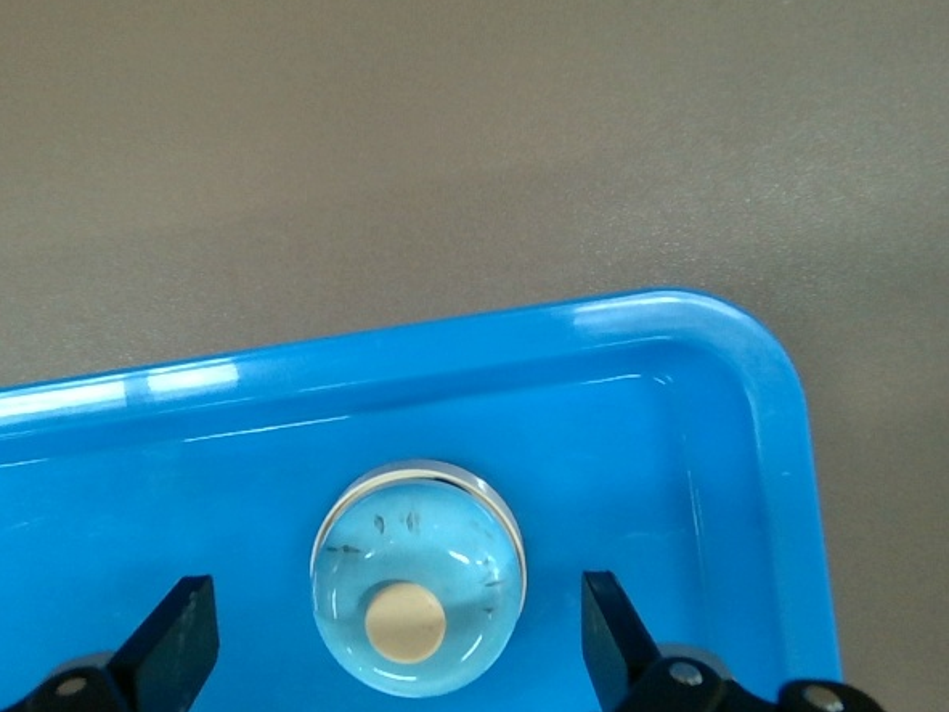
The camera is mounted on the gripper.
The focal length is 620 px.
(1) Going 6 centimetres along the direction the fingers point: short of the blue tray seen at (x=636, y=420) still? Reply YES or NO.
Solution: NO.
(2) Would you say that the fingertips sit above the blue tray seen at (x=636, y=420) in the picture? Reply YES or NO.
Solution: NO.
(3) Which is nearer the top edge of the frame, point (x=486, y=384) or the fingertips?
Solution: Point (x=486, y=384).
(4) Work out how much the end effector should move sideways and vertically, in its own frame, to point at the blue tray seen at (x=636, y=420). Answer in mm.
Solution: 71 millimetres to the right, 37 millimetres up.
